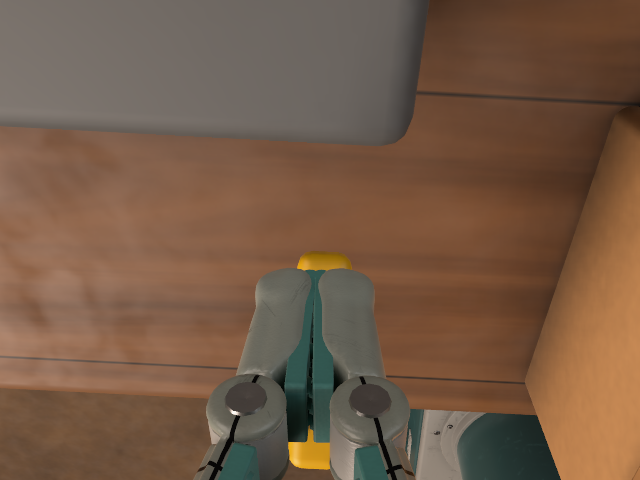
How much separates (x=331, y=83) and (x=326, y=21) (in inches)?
0.54

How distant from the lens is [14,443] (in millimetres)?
1505

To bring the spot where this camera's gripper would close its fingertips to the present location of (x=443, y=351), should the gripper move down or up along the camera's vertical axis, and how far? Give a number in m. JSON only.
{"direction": "down", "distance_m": 0.034}

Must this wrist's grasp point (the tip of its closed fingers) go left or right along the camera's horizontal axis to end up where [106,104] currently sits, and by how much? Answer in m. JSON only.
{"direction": "left", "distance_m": 0.050}

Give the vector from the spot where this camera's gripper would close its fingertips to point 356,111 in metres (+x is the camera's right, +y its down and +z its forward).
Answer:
(0.010, -0.049, 0.016)

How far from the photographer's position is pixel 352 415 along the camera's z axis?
0.291 feet

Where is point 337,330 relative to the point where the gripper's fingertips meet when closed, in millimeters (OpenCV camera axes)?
(4, -2, -13)

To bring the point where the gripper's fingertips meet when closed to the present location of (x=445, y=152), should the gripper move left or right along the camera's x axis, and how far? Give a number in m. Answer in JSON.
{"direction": "right", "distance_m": 0.048}

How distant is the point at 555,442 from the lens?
235 millimetres

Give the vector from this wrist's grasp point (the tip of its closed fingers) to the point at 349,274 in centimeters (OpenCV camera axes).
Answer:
(0.7, -1.1, 0.2)

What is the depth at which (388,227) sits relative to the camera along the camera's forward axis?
231mm

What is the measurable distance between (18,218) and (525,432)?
0.598 meters

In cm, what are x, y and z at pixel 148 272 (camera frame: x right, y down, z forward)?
(-7.4, 1.4, 24.6)

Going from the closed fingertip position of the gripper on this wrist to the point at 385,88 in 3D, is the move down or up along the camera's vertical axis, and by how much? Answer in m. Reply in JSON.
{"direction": "up", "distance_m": 0.053}

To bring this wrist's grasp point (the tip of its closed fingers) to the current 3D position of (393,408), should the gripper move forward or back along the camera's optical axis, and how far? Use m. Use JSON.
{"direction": "back", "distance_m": 0.029}

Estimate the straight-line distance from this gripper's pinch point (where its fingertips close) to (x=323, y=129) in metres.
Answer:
0.049

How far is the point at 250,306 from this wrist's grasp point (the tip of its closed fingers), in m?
0.140

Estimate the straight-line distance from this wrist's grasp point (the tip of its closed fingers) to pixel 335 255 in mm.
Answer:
39

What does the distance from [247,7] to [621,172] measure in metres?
0.141

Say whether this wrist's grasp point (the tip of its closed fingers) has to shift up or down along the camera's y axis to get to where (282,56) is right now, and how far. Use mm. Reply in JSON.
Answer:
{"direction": "up", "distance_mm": 60}
